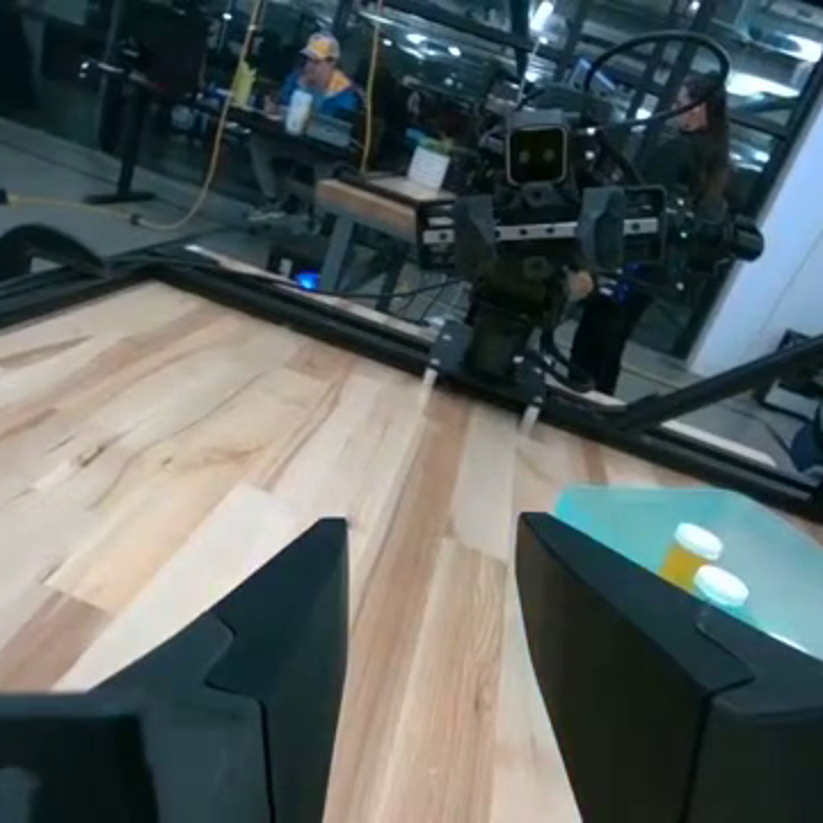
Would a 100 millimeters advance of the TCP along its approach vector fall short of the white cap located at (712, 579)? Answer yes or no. Yes
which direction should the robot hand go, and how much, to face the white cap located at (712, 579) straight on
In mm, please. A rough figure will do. Right by 184 millimeters and down by 168 millimeters
